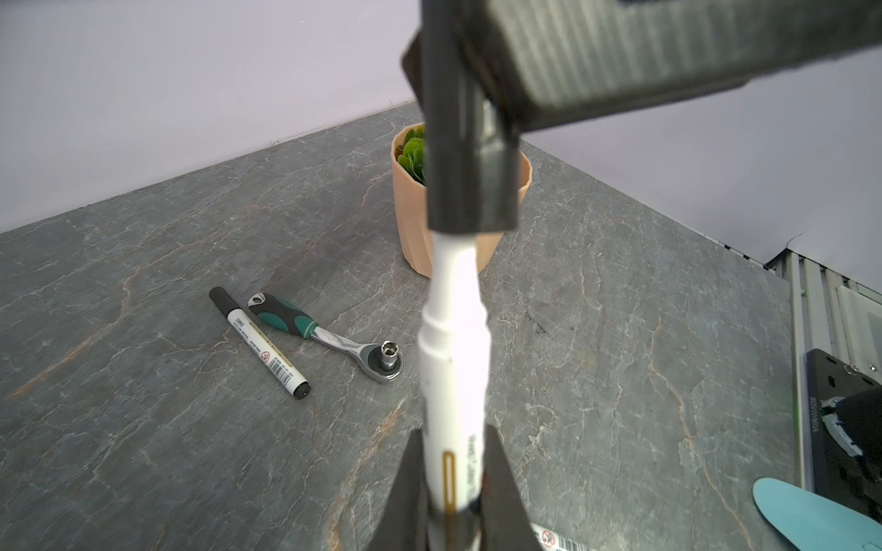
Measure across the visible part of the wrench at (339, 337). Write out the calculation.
Physical size ~ 15.2 cm
Edges: (256, 294), (400, 369)
Size in the image = sqrt((400 - 256)**2 + (369 - 294)**2) = 162 px
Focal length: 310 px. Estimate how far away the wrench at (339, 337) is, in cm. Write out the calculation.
Depth = focal length * physical size / size in the image = 310 * 15.2 / 162 = 29.1 cm
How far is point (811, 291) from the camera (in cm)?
44.9
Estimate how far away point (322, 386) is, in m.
0.263
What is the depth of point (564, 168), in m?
0.573
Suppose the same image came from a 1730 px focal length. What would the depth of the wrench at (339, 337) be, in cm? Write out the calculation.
Depth = focal length * physical size / size in the image = 1730 * 15.2 / 162 = 162.3 cm
